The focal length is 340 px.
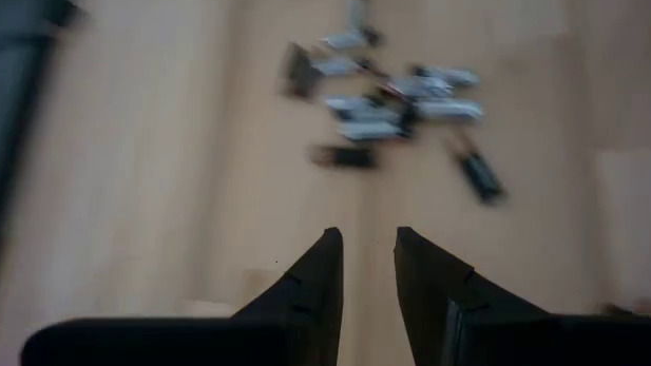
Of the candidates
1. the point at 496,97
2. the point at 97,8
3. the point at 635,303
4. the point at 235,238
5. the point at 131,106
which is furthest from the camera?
the point at 97,8

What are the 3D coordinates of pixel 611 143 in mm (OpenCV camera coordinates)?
(164, -22, 192)

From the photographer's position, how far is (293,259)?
0.788 feet

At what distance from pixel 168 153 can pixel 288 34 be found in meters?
0.150

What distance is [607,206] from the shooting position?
185mm

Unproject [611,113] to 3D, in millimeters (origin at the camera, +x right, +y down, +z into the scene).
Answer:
(167, -41, 195)

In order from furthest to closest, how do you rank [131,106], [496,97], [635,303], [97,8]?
[97,8]
[131,106]
[496,97]
[635,303]

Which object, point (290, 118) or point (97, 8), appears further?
point (97, 8)

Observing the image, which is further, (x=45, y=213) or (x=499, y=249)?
(x=45, y=213)

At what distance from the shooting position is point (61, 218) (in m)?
0.335

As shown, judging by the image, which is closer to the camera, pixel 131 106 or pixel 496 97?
pixel 496 97

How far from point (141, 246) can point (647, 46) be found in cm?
38.3

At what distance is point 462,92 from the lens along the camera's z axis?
0.229m

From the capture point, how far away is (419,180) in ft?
0.735

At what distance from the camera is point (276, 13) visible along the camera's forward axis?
0.305 m

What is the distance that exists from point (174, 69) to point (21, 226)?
22.8cm

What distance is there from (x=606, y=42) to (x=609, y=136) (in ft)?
0.202

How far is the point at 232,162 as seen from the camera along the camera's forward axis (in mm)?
280

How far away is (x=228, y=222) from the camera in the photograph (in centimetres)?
26.7

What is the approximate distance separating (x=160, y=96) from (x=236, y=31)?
9.6 centimetres

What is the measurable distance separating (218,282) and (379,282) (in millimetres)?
121

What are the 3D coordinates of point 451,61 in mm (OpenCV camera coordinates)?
(88, -85, 237)

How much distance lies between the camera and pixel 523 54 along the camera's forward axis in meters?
0.221
